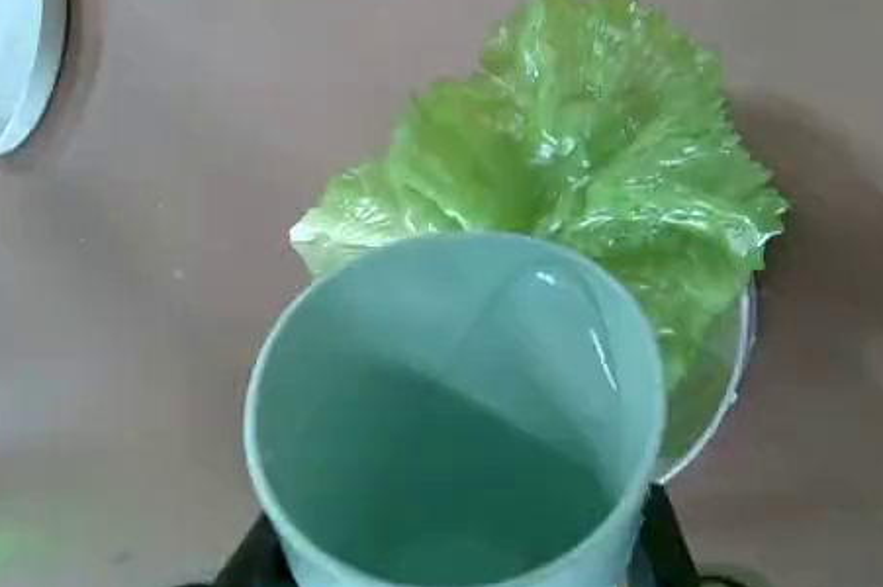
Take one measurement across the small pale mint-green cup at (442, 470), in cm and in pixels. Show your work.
Actual span ≈ 6.0 cm
Edges: (251, 470), (652, 470)
Span in pixels = 652 − 251 = 401 px
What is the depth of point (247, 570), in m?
0.12
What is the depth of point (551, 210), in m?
0.23
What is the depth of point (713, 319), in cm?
19.9
